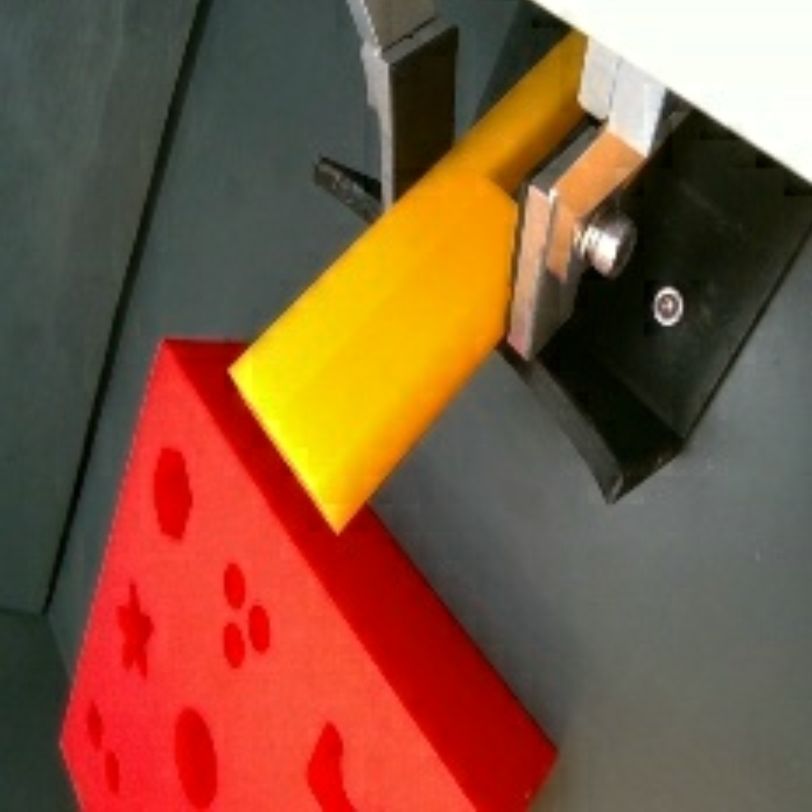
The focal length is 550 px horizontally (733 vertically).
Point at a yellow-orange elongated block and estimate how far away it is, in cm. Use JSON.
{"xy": [348, 379], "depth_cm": 12.2}
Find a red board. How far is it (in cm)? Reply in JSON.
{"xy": [239, 652], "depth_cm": 25.0}
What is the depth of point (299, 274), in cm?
29.1
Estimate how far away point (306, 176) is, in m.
0.288
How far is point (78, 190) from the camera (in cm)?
35.6
